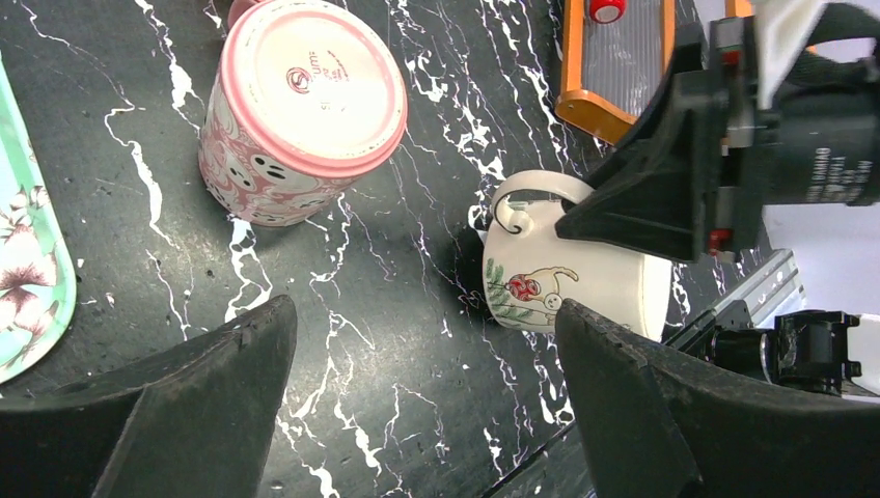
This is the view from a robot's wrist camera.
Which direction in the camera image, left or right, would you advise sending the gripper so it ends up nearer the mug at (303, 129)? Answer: Left
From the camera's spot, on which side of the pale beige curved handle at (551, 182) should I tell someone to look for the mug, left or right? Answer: Left
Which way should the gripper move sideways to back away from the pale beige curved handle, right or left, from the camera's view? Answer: Left
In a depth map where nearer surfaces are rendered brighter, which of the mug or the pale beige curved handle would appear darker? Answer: The pale beige curved handle
